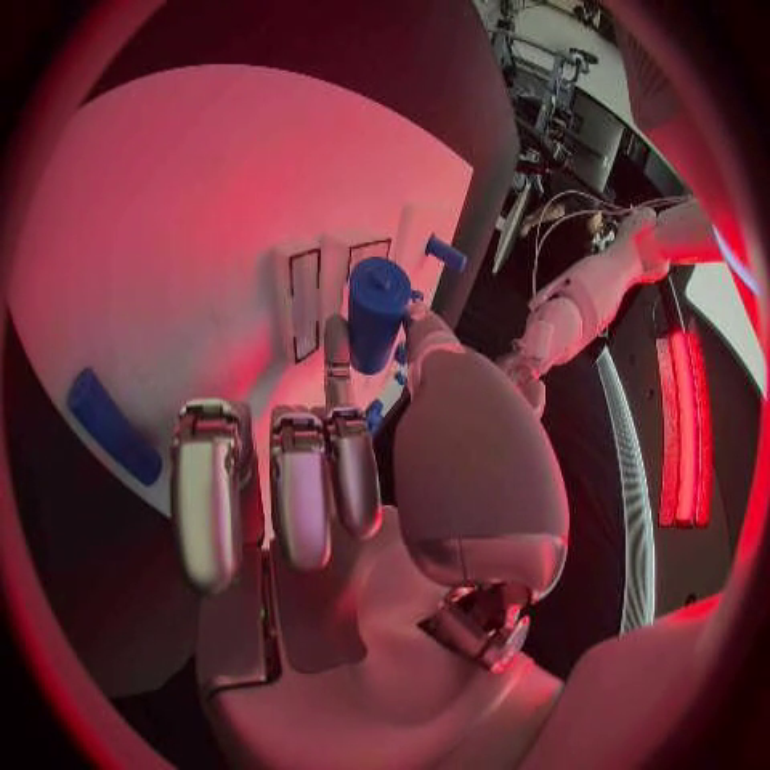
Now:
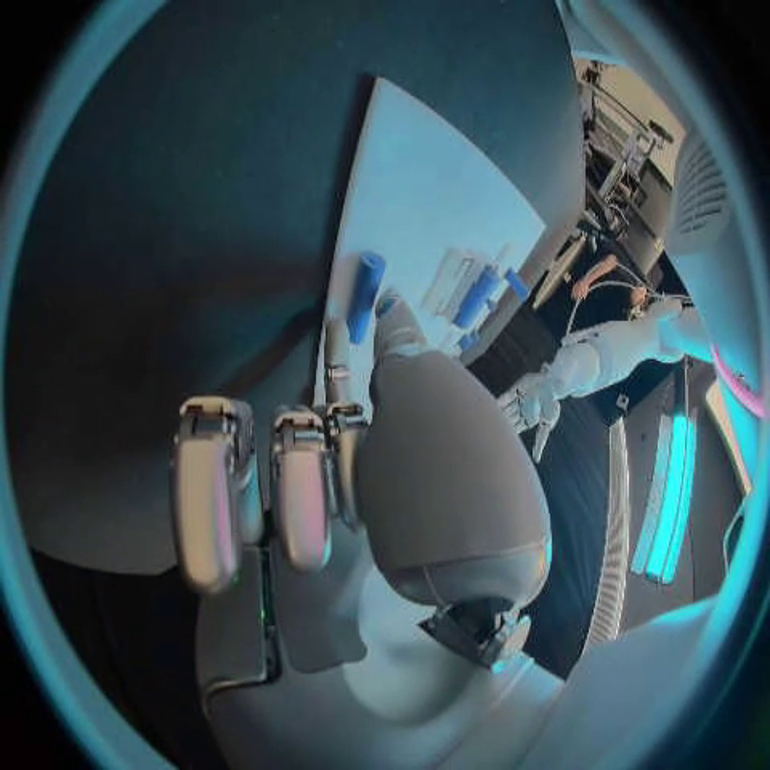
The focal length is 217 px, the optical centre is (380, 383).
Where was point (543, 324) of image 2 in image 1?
[510, 286]
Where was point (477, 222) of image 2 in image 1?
[312, 182]
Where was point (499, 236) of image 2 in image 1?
[388, 193]
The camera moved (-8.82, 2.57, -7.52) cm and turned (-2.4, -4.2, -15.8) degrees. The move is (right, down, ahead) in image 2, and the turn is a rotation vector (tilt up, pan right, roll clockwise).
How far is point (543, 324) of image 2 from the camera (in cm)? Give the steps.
Match in image 1: (510, 286)
Lens distortion: too large to triangulate
Depth by eye ≈ 171.0 cm
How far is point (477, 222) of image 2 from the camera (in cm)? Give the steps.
Match in image 1: (312, 182)
Lens distortion: too large to triangulate
Depth by eye ≈ 15.8 cm
